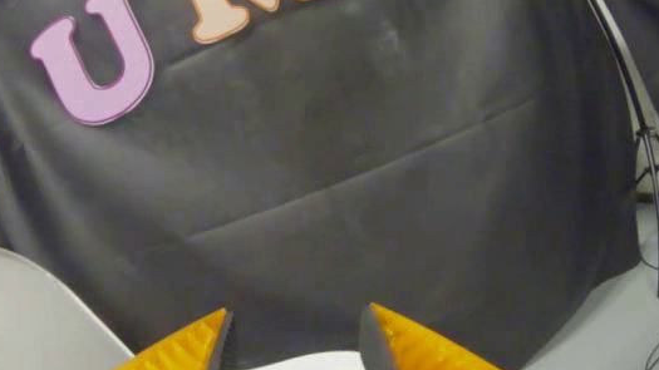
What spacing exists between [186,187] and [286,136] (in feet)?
0.758

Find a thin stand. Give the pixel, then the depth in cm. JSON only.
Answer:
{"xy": [643, 128], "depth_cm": 87.1}

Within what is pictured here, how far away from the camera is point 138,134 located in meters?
0.762

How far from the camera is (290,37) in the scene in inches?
28.81

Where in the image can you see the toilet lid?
[15, 322]

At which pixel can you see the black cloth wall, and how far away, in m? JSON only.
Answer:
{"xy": [335, 166], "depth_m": 0.767}

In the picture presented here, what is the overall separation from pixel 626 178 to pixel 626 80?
0.957ft

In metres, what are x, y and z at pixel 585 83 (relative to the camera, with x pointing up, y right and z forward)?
(0.249, 0.589, 0.778)

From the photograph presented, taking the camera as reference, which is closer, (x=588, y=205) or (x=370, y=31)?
(x=370, y=31)

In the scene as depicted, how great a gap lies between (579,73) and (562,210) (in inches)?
13.72

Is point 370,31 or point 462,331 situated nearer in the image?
point 370,31

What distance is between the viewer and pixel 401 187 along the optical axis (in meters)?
0.769

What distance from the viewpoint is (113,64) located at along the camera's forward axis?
739 millimetres

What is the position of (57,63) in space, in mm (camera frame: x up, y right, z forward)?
(306, -609, 738)

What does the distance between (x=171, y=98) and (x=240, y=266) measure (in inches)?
16.05

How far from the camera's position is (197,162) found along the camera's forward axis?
768 mm

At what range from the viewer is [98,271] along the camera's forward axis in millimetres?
801

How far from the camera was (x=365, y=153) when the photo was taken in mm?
763

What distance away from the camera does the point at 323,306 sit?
31.55 inches

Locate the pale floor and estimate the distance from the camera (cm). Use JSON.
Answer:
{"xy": [611, 329], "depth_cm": 87.2}
